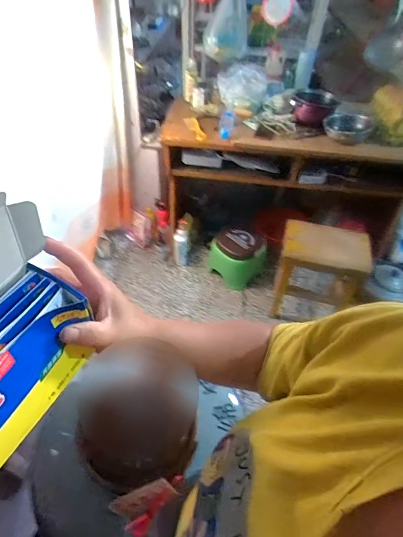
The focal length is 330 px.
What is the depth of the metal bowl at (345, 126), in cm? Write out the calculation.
Edges: (322, 123), (373, 128)
Real span ~ 22.5 cm
Span in pixels = sqrt((373 - 322)**2 + (128 - 123)**2) = 51 px
Distance = focal length * real span / span in pixels = 330 * 22.5 / 51 = 145.6 cm
